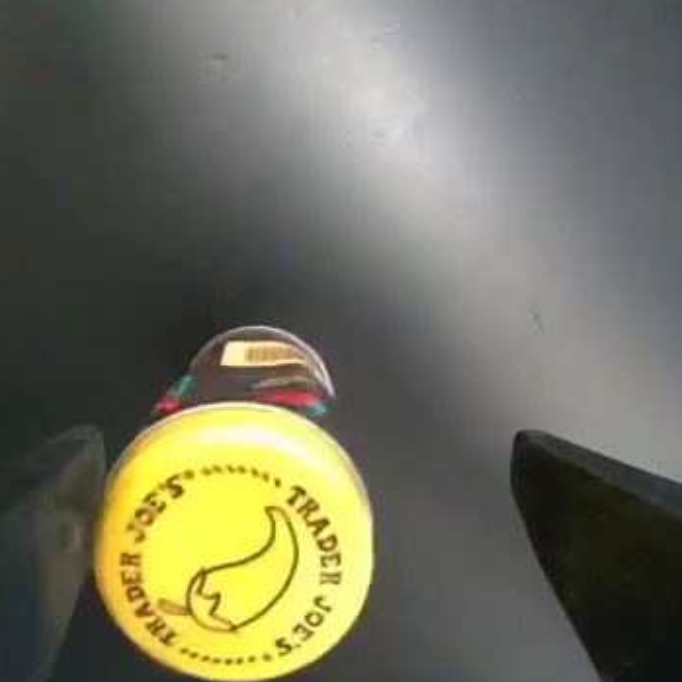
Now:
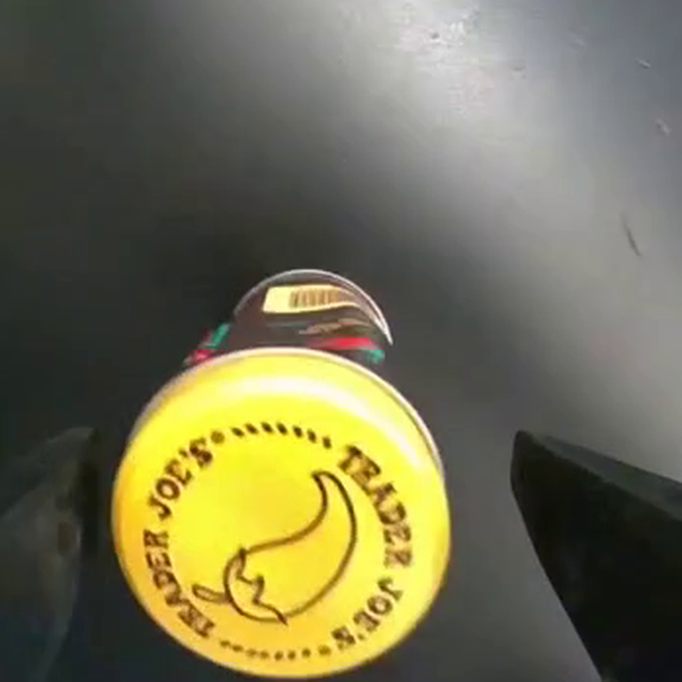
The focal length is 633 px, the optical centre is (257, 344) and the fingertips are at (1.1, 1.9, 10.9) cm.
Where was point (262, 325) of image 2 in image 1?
[222, 376]
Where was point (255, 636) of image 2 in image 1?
[209, 644]
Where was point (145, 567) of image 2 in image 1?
[119, 583]
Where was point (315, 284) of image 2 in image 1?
[267, 341]
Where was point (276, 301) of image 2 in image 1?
[233, 356]
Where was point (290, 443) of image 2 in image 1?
[247, 482]
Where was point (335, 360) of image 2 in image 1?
[284, 414]
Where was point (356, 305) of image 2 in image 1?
[302, 362]
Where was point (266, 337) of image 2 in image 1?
[225, 388]
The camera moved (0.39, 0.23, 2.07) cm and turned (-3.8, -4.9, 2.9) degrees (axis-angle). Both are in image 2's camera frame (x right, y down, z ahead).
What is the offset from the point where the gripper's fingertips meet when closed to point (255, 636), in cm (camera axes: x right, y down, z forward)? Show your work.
Match in image 1: (209, 644)
Lens distortion: small
With the camera's turn undone = (209, 644) rotated by (3.8, 4.9, -2.9) degrees = (278, 594)
Parallax in y = 594 - 636 = -42 px
Pixels from centre = 594 - 344 = 250 px
Depth = (focal length · move down - pixels from centre · move ahead) / parallax = (633 · 0.23 - 250 · 2.07) / (-42) = (145.59 - 517.5) / (-42) = -371.91 / (-42) = 8.9 cm
Right of the camera = (x - centre x) · depth / focal length = (255 - 257) · 8.9 / 633 = 0.0 cm
Down from the camera = (y - centre y) · depth / focal length = (636 - 344) · 8.9 / 633 = 4.1 cm
Offset = (right, down, depth) - fingertips = (0.0, 4.1, 8.9) - (1.1, 1.9, 10.9) = (-1.1, 2.2, -2.0) cm
If I closed now, would that point be between the fingertips? maybe
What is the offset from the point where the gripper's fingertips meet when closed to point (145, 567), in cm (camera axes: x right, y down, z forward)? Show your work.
Match in image 1: (119, 583)
Lens distortion: small
With the camera's turn undone = (119, 583) rotated by (3.8, 4.9, -2.9) degrees = (188, 538)
Parallax in x = 188 - 145 = 43 px
Pixels from centre = 188 - 257 = -69 px
Depth = (focal length · move right - pixels from centre · move ahead) / parallax = (633 · 0.39 - (-69) · 2.07) / 43 = (246.87 - (-142.83)) / 43 = 389.7 / 43 = 9.1 cm
Right of the camera = (x - centre x) · depth / focal length = (145 - 257) · 9.1 / 633 = -1.6 cm
Down from the camera = (y - centre y) · depth / focal length = (567 - 344) · 9.1 / 633 = 3.2 cm
Offset = (right, down, depth) - fingertips = (-1.6, 3.2, 9.1) - (1.1, 1.9, 10.9) = (-2.7, 1.3, -1.8) cm
If I closed now, would that point be between the fingertips? maybe
